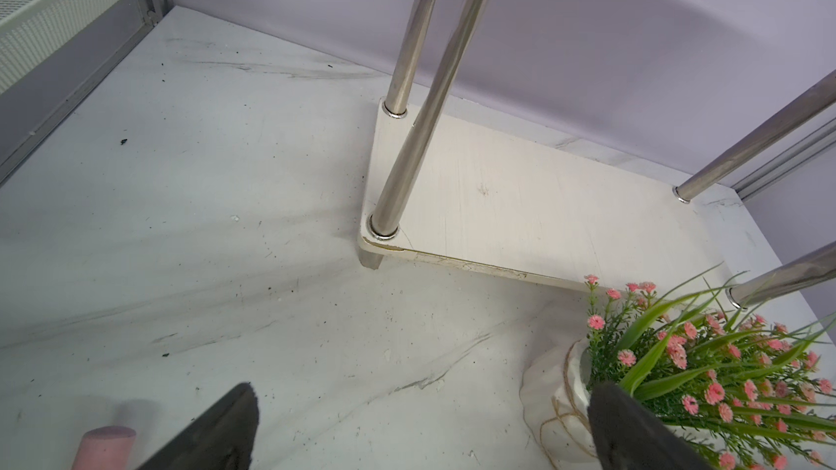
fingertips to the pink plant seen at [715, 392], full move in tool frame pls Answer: 170 mm to the right; 90 mm down; 69 mm forward
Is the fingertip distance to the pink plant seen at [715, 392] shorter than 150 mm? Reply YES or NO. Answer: NO
